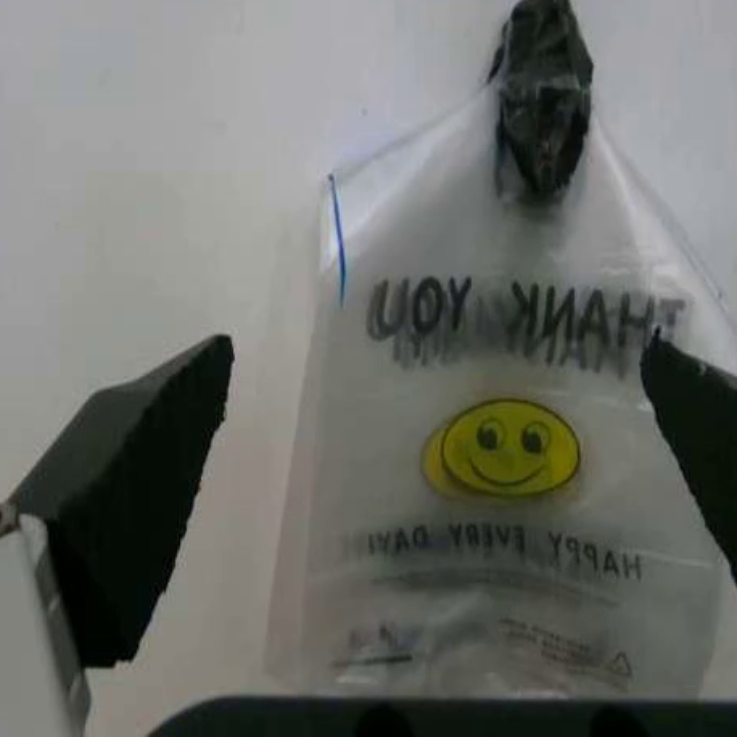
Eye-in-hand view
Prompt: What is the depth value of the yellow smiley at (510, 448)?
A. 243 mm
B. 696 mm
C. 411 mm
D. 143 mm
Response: C

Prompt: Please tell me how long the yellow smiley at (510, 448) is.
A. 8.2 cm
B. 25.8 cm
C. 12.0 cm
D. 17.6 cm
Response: C

